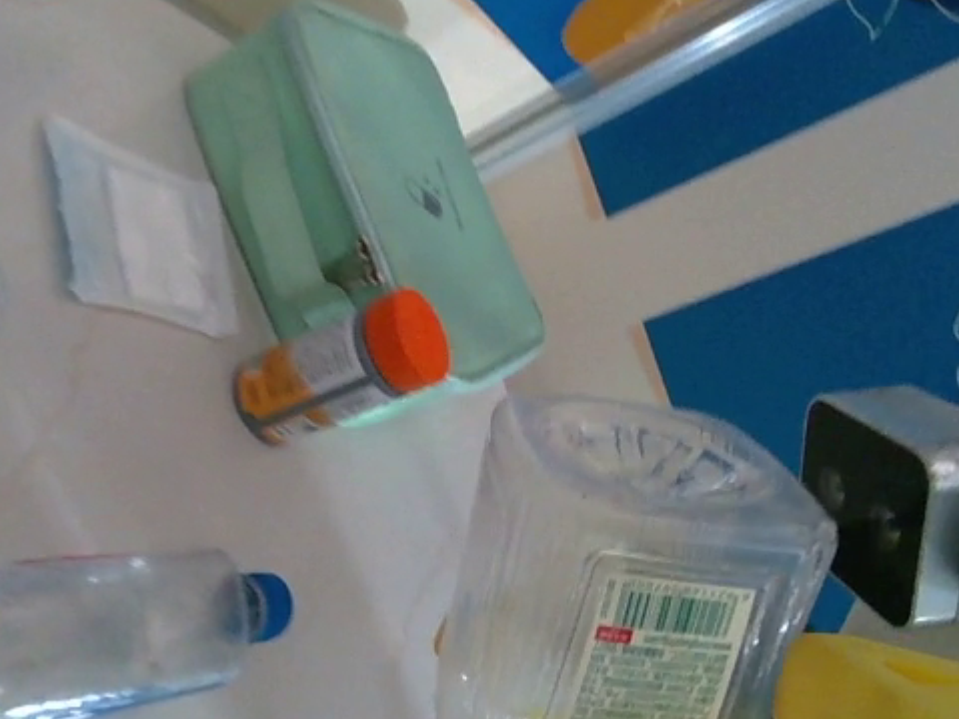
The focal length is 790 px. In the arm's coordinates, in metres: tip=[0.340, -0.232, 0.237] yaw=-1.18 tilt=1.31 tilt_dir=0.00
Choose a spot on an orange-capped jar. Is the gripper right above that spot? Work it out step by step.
Orange-capped jar: at (337, 363)
Where the gripper would land: left of the picture
Gap right in the picture ≈ 0.156 m
Gap up in the picture ≈ 0.219 m
Picture right, in the arm's axes = (cos(yaw), sin(yaw)) = (cos(-1.18), sin(-1.18)) = (0.381, -0.925)
Picture up, in the arm's axes = (-sin(yaw), cos(yaw)) = (0.925, 0.381)
Move = gap right × picture right + gap up × picture up = 0.156 × (0.381, -0.925) + 0.219 × (0.925, 0.381) = (0.262, -0.061) m
Target = tip + move = (0.340, -0.232) + (0.262, -0.061) = (0.602, -0.293) m
Length of the move = √(0.262² + (-0.061)²) = 0.269 m
Lined up (within 0.02 m)? 0.269 ≥ 0.02, so no
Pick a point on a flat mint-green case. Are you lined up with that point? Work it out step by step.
Flat mint-green case: at (357, 187)
Where the gripper would land: left of the picture
Gap right in the picture ≈ 0.141 m
Gap up in the picture ≈ 0.323 m
Picture right, in the arm's axes = (cos(yaw), sin(yaw)) = (cos(-1.18), sin(-1.18)) = (0.381, -0.925)
Picture up, in the arm's axes = (-sin(yaw), cos(yaw)) = (0.925, 0.381)
Move = gap right × picture right + gap up × picture up = 0.141 × (0.381, -0.925) + 0.323 × (0.925, 0.381) = (0.352, -0.007) m
Target = tip + move = (0.340, -0.232) + (0.352, -0.007) = (0.692, -0.239) m
Length of the move = √(0.352² + (-0.007)²) = 0.352 m
Lined up (within 0.02 m)? 0.352 ≥ 0.02, so no
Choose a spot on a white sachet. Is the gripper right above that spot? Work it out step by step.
White sachet: at (135, 227)
Where the gripper would land: left of the picture
Gap right in the picture ≈ 0.066 m
Gap up in the picture ≈ 0.282 m
Picture right, in the arm's axes = (cos(yaw), sin(yaw)) = (cos(-1.18), sin(-1.18)) = (0.381, -0.925)
Picture up, in the arm's axes = (-sin(yaw), cos(yaw)) = (0.925, 0.381)
Move = gap right × picture right + gap up × picture up = 0.066 × (0.381, -0.925) + 0.282 × (0.925, 0.381) = (0.286, 0.046) m
Target = tip + move = (0.340, -0.232) + (0.286, 0.046) = (0.626, -0.186) m
Length of the move = √(0.286² + 0.046²) = 0.290 m
Lined up (within 0.02 m)? 0.290 ≥ 0.02, so no
